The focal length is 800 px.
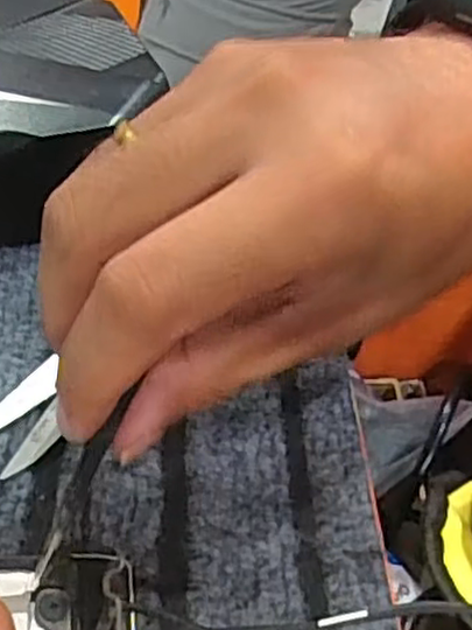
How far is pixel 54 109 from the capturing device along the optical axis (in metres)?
0.247

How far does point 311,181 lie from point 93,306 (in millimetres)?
48

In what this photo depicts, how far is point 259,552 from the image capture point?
211 millimetres

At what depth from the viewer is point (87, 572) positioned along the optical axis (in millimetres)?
193

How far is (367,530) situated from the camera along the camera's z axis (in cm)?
22.2

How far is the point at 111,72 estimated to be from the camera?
0.269m

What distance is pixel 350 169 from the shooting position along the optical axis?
0.509ft

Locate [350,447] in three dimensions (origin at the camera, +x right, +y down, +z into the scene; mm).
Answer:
(32, 38, 239)

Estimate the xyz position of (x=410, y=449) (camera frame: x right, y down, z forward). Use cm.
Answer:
(7.4, 5.9, 36.3)

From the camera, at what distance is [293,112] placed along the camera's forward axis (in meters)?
0.160

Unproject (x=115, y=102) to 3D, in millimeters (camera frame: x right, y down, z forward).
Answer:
(-40, -70, 260)

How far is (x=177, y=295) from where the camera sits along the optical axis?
0.493ft

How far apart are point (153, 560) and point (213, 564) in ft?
0.051

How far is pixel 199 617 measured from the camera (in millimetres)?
196

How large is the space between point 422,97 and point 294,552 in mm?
117

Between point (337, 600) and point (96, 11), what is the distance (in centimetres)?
22.0
